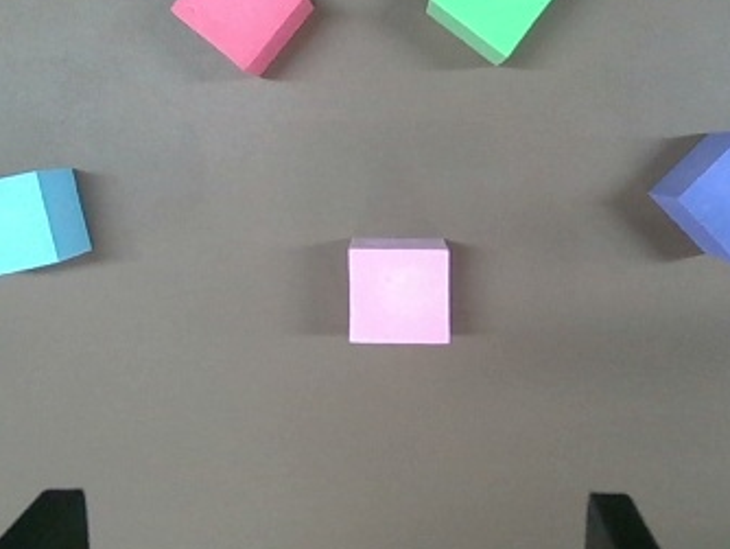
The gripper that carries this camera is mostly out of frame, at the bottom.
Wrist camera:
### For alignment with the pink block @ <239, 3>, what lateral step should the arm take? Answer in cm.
left by 8.1

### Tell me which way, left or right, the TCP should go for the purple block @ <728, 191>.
right

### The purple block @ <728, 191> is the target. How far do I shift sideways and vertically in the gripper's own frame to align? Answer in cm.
right by 21.9; up by 4.9

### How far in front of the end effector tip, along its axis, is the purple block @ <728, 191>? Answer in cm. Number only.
36.4

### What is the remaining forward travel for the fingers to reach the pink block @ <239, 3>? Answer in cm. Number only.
36.4

